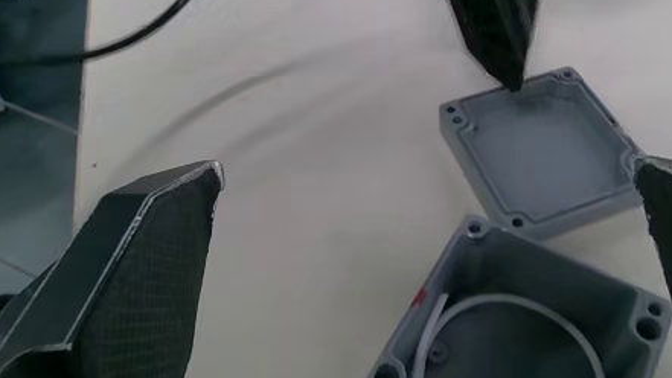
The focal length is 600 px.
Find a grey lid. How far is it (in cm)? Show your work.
Pixel: (543, 153)
Endpoints: (468, 180), (619, 128)
Span in pixels = √((619 - 468)² + (180 - 128)²) = 160 px
Physical span ≈ 6.9 cm
Distance = focal length × physical span / span in pixels = 600 × 6.9 / 160 = 25.9 cm
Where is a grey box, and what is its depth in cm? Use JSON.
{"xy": [624, 320], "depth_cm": 17.7}
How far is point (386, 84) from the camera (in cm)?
29.4
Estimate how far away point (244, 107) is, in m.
0.291
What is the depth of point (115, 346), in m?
0.063
